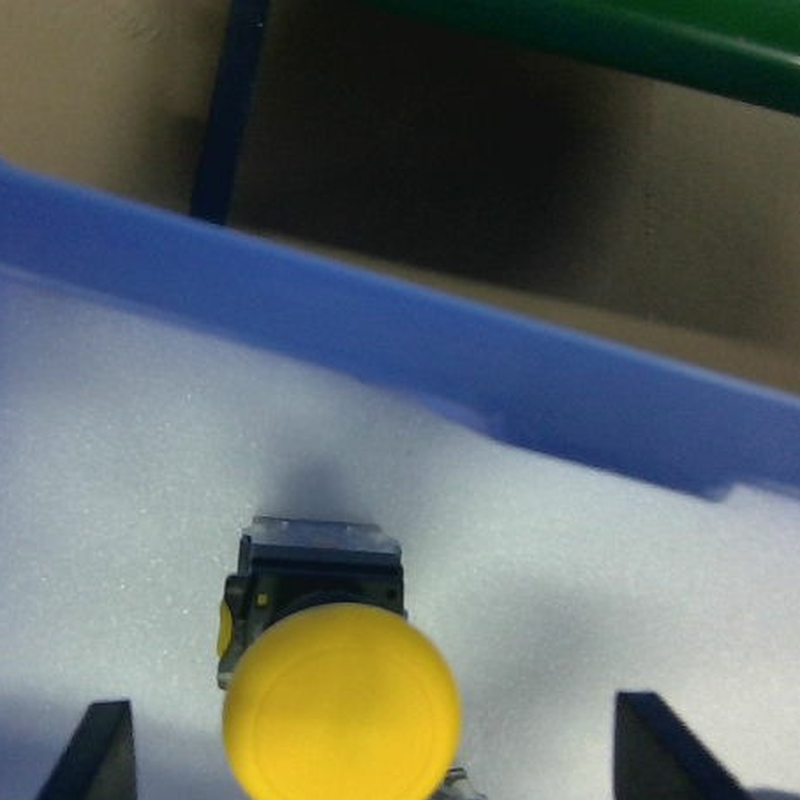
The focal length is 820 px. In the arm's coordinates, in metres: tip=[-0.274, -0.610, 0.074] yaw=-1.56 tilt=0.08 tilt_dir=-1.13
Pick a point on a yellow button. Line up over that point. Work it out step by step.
Yellow button: at (342, 709)
Where the gripper would land: (368, 718)
Error right in the image: about -0.008 m
Error up in the image: about 0.016 m
Image right, in the arm's axes = (cos(yaw), sin(yaw)) = (cos(-1.56), sin(-1.56)) = (0.011, -1.000)
Image up, in the arm's axes = (-sin(yaw), cos(yaw)) = (1.000, 0.011)
Move = error right * image right + error up * image up = -0.008 * (0.011, -1.000) + 0.016 * (1.000, 0.011) = (0.016, 0.008) m
Goal = tip + move = (-0.274, -0.610) + (0.016, 0.008) = (-0.258, -0.602) m
Length of the move = sqrt(0.016^2 + 0.008^2) = 0.018 m
Lined up to begin with (within 0.02 m)? 0.018 < 0.02, so yes
